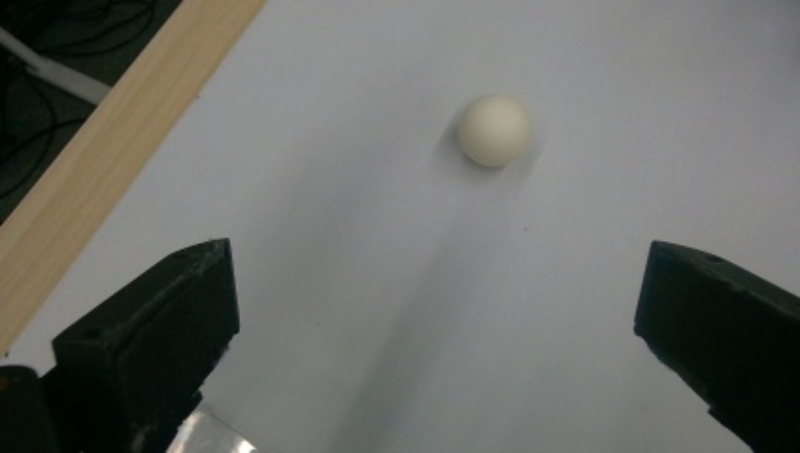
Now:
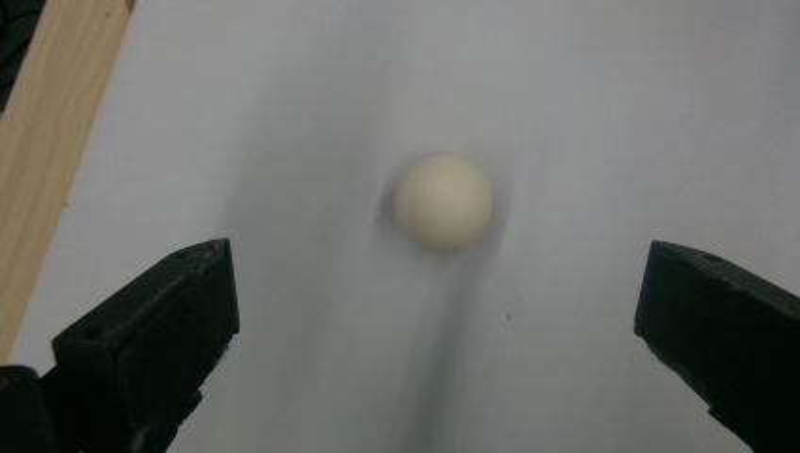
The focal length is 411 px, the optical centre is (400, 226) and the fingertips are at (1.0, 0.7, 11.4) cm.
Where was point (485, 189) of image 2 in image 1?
[526, 124]
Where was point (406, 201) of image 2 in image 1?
[464, 130]
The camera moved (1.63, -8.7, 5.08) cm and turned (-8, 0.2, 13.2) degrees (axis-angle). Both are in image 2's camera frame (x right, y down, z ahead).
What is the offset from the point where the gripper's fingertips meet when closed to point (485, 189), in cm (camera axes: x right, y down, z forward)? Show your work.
Match in image 1: (526, 124)
Lens distortion: small
Without the rotation = (526, 124) rotated by (8, -0.2, -13.2) degrees = (496, 33)
Shift in y = 33 - 189 = -156 px
Pixels from centre = 33 - 226 = -193 px
Depth = (focal length * move down - pixels from centre * move ahead) / shift = (411 * (-8.7) - (-193) * 5.08) / (-156) = (-3575.7 - (-980.44)) / (-156) = -2595.26 / (-156) = 16.6 cm
Right of the camera = (x - centre x) * depth / focal length = (485 - 400) * 16.6 / 411 = 3.4 cm
Down from the camera = (y - centre y) * depth / focal length = (189 - 226) * 16.6 / 411 = -1.5 cm
From the fingertips = (right, down, depth) - fingertips = (3.4, -1.5, 16.6) - (1.0, 0.7, 11.4) = (2.4, -2.2, 5.2) cm
Between the fingers? no
